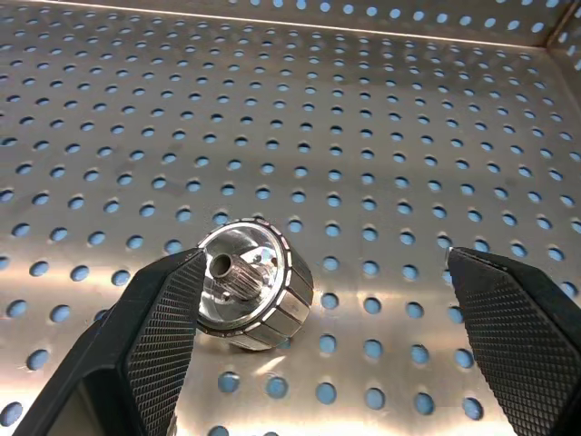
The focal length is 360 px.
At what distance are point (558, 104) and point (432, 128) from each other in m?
0.103

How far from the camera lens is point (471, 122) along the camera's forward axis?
0.764 feet

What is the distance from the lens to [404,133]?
0.223 metres

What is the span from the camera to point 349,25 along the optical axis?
0.287 meters

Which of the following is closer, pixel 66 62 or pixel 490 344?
pixel 490 344

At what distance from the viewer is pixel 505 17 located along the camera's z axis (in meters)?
0.273

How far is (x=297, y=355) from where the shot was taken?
0.477ft

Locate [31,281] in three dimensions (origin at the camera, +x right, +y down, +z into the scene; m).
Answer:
(-0.112, 0.029, 0.158)

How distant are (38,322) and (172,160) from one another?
0.336ft

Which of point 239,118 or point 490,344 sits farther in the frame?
point 239,118

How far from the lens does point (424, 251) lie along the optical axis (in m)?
0.176

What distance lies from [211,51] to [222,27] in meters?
0.036

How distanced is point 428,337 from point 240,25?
0.858 feet

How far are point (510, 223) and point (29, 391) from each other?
23.2cm

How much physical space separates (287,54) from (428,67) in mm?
106

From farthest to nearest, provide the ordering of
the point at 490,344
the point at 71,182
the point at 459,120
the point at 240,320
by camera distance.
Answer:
the point at 459,120
the point at 71,182
the point at 240,320
the point at 490,344

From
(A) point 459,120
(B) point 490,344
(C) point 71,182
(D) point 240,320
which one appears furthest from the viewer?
(A) point 459,120

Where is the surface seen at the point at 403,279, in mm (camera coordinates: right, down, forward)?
(55, 29, 166)

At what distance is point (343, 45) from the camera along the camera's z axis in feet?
0.903

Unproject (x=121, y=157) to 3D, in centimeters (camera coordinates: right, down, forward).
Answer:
(-9.2, -3.3, 20.2)

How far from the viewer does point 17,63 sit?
0.248 meters

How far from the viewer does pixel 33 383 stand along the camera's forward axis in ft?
0.443

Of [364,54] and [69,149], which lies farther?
[364,54]
